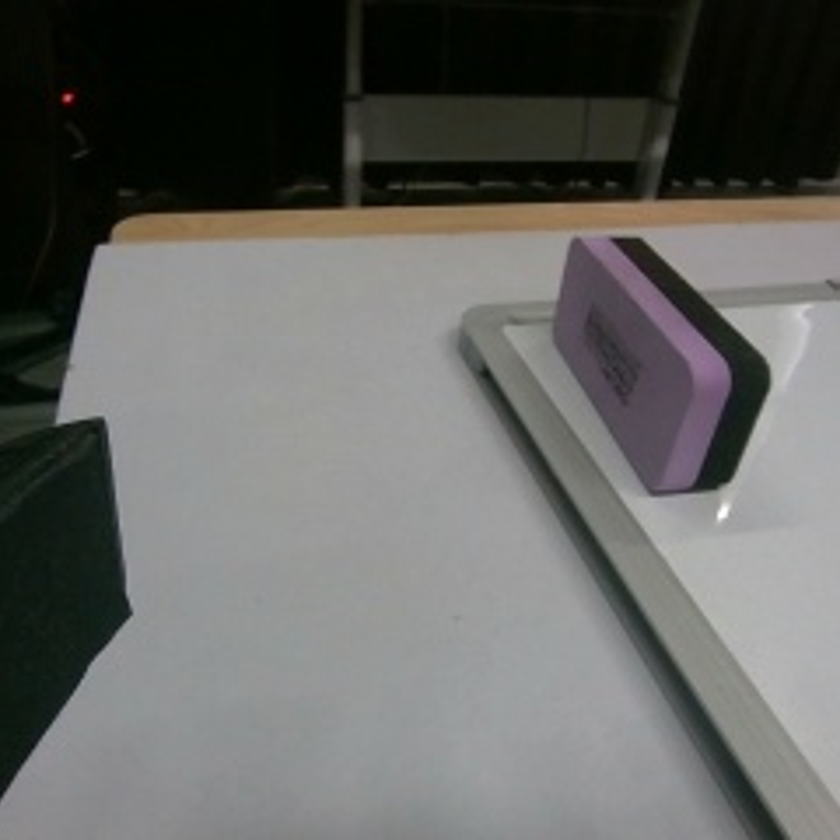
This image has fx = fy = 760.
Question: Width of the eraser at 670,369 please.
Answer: approx. 5.5 centimeters

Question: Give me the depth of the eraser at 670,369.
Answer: approx. 24.2 centimeters

